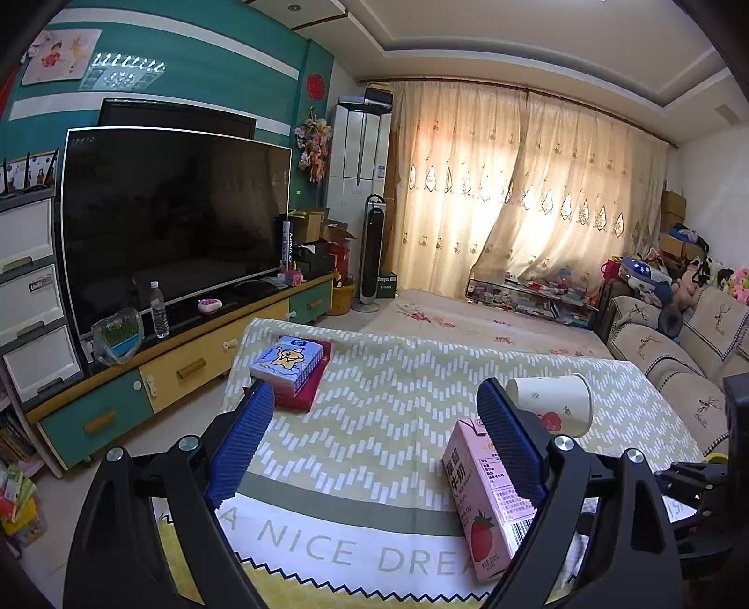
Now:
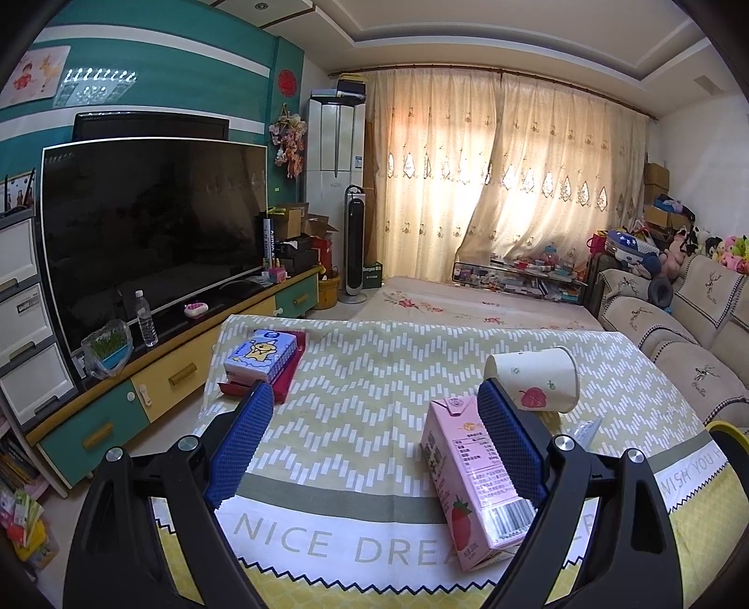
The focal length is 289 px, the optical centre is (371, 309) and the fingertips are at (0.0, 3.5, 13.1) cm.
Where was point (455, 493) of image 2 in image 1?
[478, 509]
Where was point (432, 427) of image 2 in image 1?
[458, 446]
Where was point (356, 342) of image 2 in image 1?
[381, 356]
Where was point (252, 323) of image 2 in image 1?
[277, 329]
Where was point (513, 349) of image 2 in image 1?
[531, 374]
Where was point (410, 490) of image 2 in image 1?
[432, 504]
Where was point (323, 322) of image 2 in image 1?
[349, 333]
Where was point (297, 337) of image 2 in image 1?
[323, 347]
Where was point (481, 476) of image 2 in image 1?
[504, 493]
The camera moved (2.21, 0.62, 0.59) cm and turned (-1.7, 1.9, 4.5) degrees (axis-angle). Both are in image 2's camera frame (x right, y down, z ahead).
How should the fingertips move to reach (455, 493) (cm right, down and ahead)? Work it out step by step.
Match in image 1: (478, 509)
Lens distortion: too large to triangulate
Depth ~ 14.0 cm
Right of the camera ~ 5.0 cm
Down from the camera ~ 10.9 cm
Offset = (right, down, depth) - fingertips = (5.0, 10.9, 14.0) - (0.0, 3.5, 13.1) = (5.0, 7.4, 0.9) cm
Would the fingertips close on that exact spot? no
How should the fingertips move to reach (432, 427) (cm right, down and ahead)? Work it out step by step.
Match in image 1: (458, 446)
Lens distortion: too large to triangulate
Depth ~ 19.1 cm
Right of the camera ~ 4.4 cm
Down from the camera ~ 8.5 cm
Offset = (right, down, depth) - fingertips = (4.4, 8.5, 19.1) - (0.0, 3.5, 13.1) = (4.4, 5.0, 6.0) cm
Would the fingertips close on that exact spot? no
